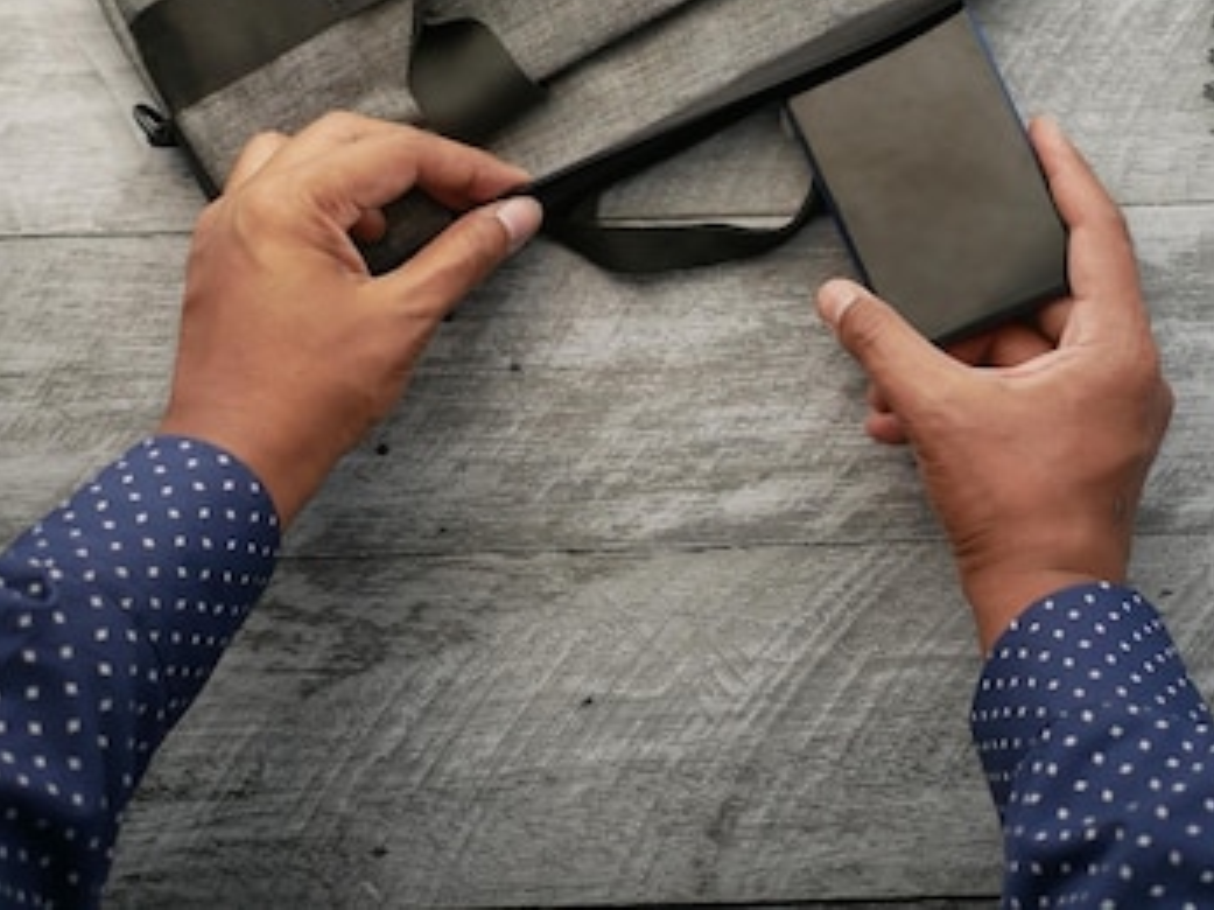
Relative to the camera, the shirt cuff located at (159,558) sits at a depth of 72.5 cm.
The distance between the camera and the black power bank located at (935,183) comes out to 81.1 cm.
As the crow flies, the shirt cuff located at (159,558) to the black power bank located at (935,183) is 30.2 cm.
